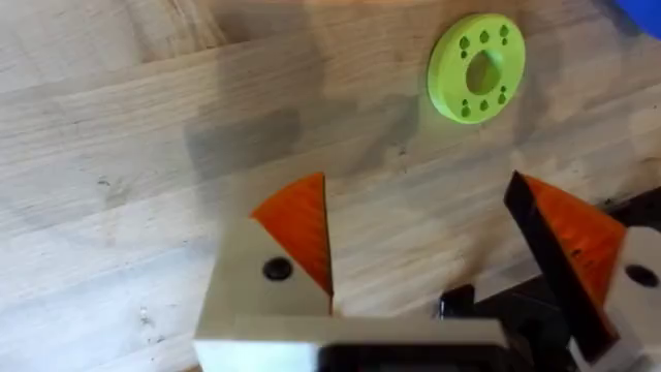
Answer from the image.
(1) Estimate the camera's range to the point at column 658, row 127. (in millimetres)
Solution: 456
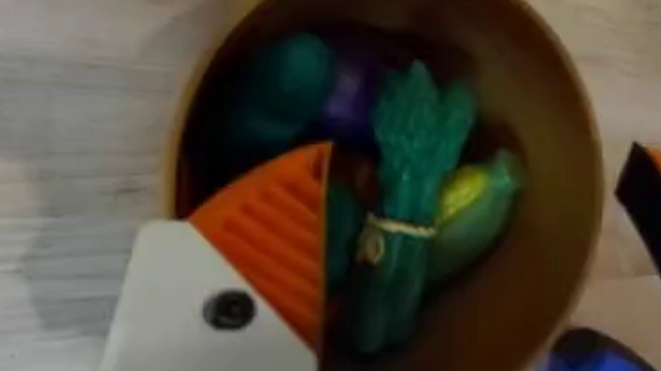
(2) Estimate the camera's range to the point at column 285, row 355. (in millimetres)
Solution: 105
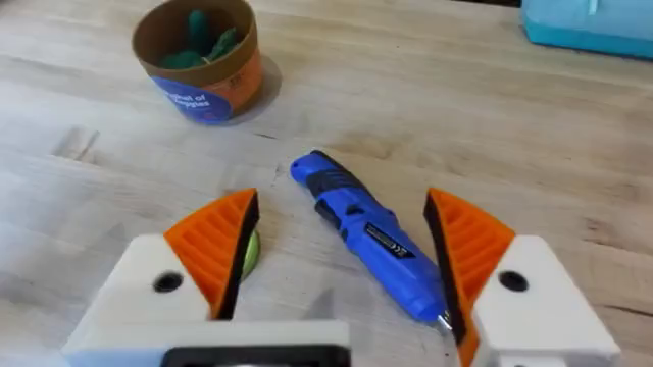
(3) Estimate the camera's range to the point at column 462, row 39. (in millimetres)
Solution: 489
